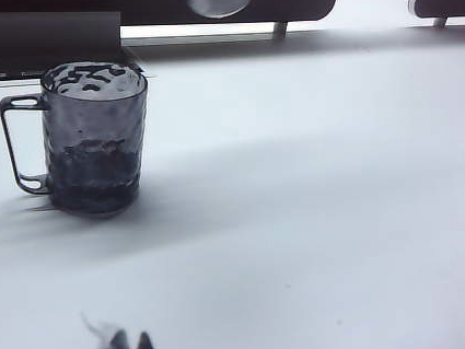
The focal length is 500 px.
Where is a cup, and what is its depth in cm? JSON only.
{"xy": [92, 103], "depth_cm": 33.4}
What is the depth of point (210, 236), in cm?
37.6
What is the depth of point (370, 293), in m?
0.340
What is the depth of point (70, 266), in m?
0.334
